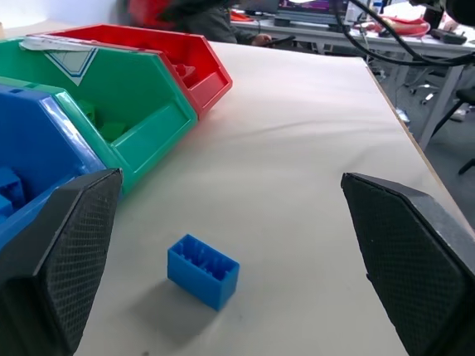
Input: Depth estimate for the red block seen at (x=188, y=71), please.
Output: 0.306m
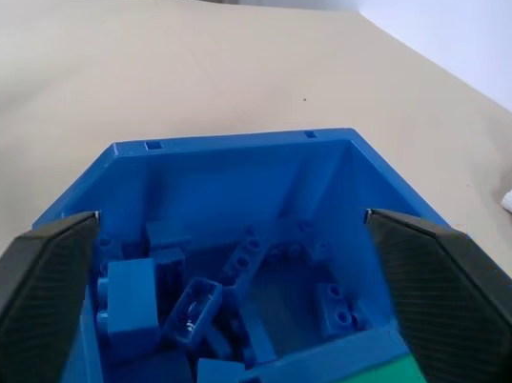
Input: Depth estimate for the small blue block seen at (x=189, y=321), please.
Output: 0.181m
